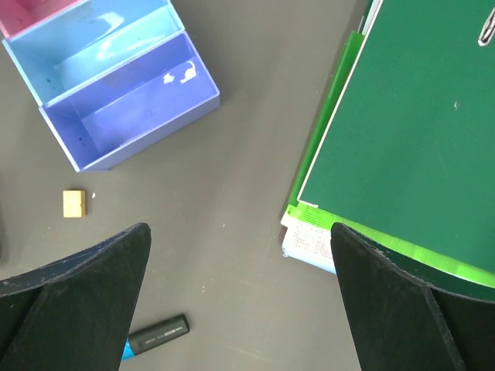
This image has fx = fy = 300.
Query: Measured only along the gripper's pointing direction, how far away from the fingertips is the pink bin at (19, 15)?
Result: Approx. 27.8 cm.
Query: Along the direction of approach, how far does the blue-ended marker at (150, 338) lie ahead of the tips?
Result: 1.7 cm forward.
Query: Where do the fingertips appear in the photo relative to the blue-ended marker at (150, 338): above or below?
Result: The fingertips appear above the blue-ended marker at (150, 338) in the photo.
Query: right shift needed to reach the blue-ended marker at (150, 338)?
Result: No.
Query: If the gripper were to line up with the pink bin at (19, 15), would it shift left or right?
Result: My answer: left.
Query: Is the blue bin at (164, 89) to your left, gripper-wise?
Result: Yes.
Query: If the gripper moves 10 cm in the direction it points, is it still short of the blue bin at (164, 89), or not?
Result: Yes.
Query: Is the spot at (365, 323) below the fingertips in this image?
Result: Yes.
